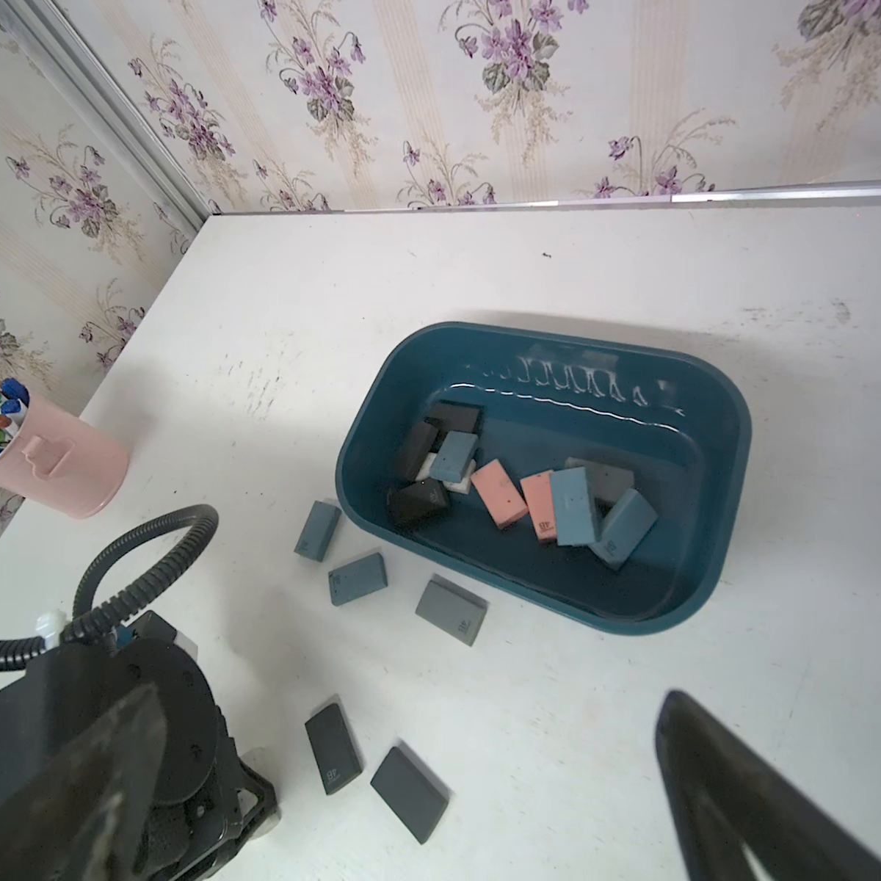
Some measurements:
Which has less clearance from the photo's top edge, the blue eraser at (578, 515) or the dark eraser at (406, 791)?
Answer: the blue eraser
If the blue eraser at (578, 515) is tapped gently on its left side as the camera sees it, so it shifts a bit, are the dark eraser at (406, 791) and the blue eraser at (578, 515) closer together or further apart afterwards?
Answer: further apart
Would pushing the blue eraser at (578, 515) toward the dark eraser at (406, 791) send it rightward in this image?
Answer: no
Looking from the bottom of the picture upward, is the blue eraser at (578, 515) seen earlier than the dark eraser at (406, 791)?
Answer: no
